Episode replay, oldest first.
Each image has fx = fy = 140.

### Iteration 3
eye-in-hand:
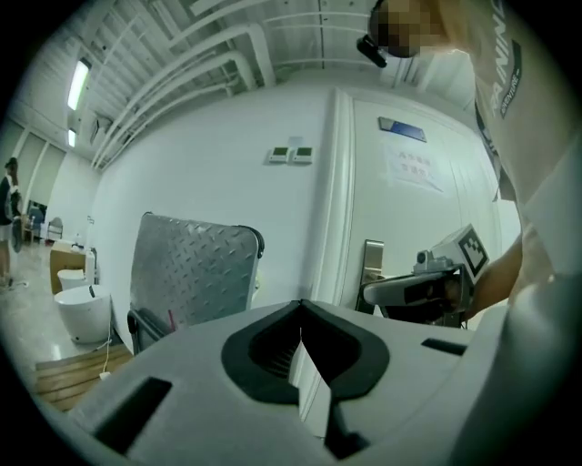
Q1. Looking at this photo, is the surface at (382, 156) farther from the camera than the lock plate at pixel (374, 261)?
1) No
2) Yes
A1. 2

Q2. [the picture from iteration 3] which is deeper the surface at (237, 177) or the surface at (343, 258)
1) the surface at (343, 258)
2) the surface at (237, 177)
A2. 2

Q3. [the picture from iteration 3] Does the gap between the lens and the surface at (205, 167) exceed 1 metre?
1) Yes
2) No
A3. 2


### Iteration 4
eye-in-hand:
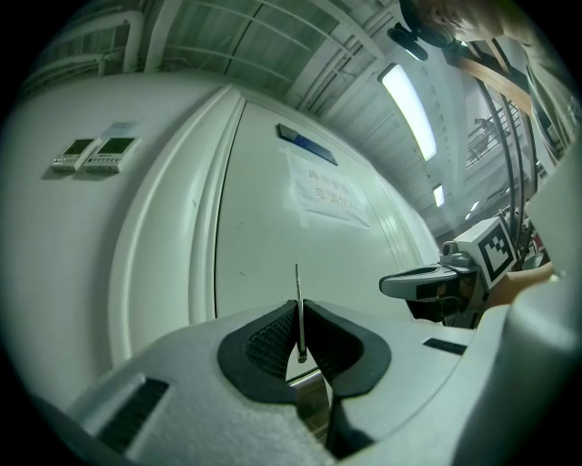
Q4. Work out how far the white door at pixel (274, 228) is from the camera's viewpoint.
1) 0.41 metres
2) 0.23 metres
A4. 2

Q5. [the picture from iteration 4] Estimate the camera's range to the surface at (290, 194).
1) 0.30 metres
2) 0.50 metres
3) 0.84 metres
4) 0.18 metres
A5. 1

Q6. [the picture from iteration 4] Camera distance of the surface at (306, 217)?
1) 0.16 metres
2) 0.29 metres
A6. 2

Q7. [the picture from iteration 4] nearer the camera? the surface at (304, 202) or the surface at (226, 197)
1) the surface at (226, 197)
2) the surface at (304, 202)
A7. 1

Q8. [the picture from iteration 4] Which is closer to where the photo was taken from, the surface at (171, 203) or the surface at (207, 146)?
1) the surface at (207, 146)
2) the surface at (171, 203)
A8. 2

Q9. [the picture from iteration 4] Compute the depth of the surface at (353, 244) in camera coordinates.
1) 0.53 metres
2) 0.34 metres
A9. 2

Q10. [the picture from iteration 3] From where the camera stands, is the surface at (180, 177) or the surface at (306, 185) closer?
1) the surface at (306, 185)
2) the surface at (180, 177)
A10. 1

